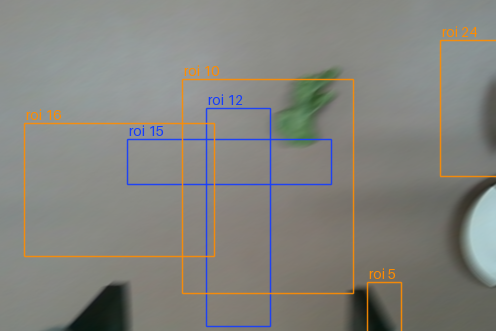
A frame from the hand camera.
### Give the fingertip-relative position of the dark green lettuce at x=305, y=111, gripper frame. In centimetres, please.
7.3 centimeters right, 10.4 centimeters up and 41.3 centimeters forward.

